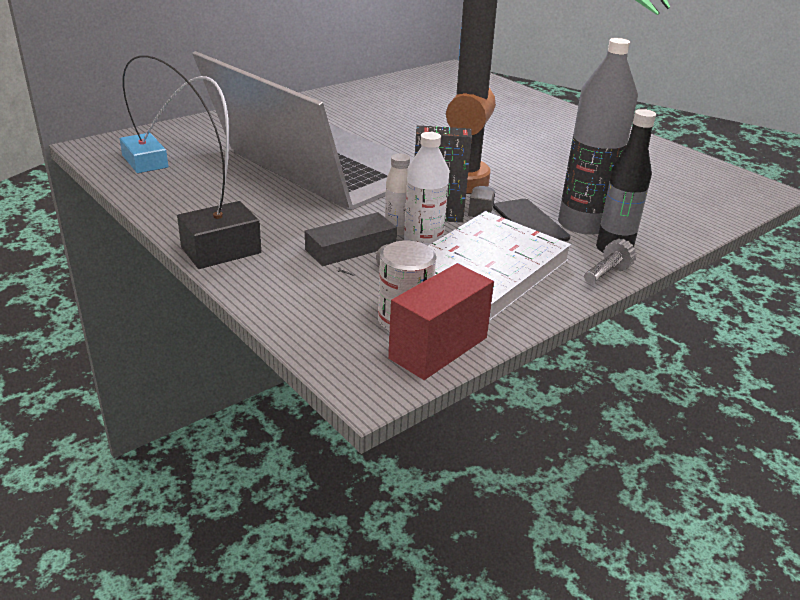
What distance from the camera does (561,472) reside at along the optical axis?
2.014 m

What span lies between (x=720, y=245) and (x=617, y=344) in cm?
123.2

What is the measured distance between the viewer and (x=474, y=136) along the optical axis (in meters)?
1.373

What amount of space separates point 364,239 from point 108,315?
33.66 inches

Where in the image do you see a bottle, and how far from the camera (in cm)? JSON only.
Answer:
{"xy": [426, 192], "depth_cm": 117.9}

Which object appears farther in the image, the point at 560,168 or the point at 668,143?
the point at 668,143

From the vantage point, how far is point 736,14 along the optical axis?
13.241ft

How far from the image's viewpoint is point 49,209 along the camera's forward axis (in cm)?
307.7

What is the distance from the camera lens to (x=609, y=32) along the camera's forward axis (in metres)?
4.382

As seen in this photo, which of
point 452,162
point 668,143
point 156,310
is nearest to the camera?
point 452,162

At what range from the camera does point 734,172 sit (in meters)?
1.555

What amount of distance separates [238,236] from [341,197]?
0.230 m

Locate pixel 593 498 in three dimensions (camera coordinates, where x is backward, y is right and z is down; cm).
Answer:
(-194.5, 48.8, 50.1)

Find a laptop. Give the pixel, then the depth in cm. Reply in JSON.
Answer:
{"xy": [295, 137], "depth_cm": 130.3}

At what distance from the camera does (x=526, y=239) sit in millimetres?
1222

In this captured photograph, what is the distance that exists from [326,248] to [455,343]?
290 mm

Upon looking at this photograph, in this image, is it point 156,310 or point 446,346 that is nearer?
point 446,346

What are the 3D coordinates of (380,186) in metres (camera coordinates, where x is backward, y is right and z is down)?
(-1.399, -0.035, -0.206)

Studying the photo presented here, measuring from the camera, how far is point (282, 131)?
1.322m
